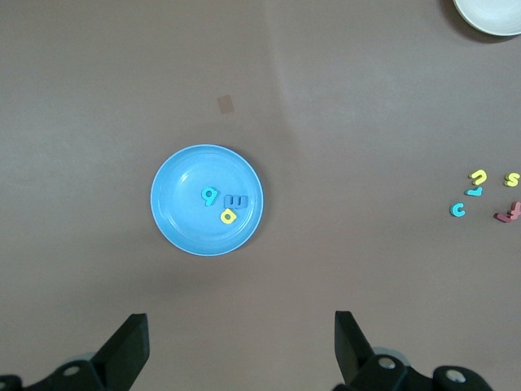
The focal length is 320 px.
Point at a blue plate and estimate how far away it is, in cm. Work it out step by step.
Location: (182, 225)
Edge pixels: (151, 200), (264, 200)
Apparent size = 264 − 151 = 113 px
Real size ≈ 19.8 cm
Depth = focal length × real size / apparent size = 320 × 19.8 / 113 = 56.1 cm
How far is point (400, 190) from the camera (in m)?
0.575
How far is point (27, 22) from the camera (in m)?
0.535
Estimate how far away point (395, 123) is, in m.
0.559
